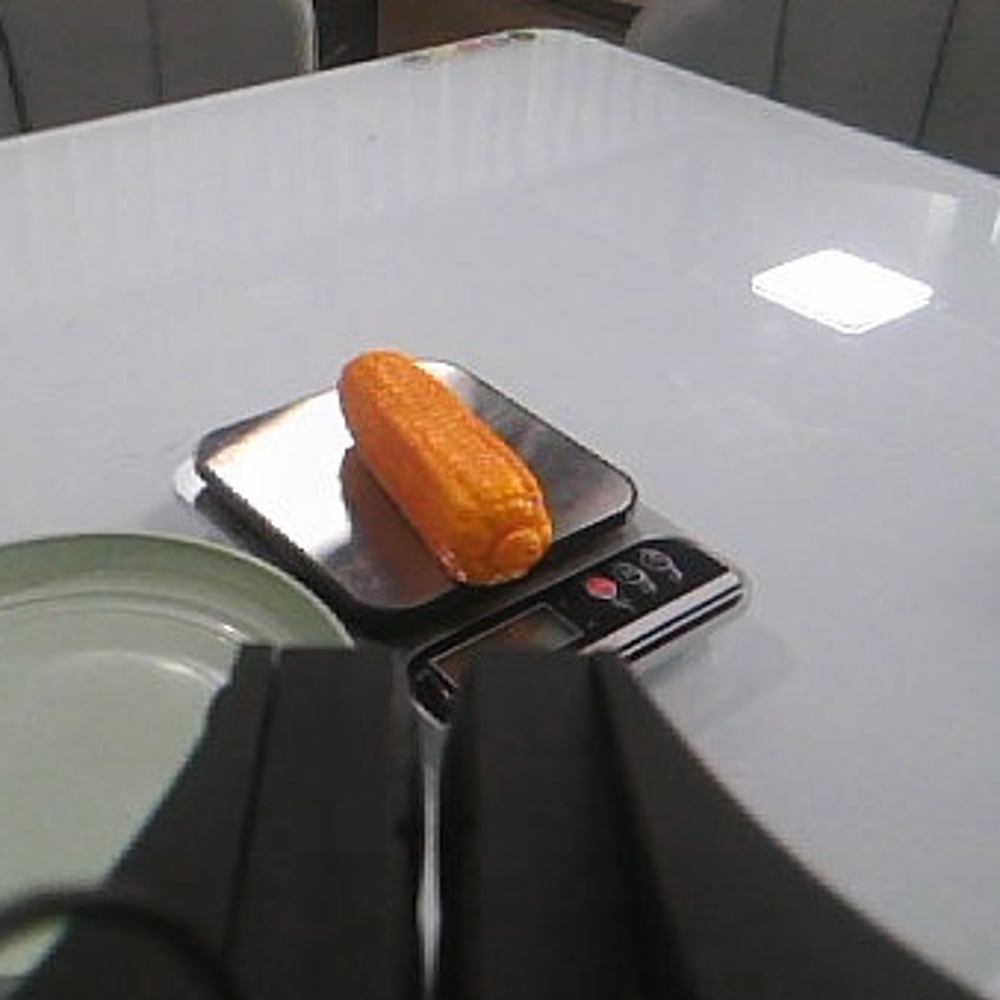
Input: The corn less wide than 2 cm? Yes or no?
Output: no
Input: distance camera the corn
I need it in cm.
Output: 50.2
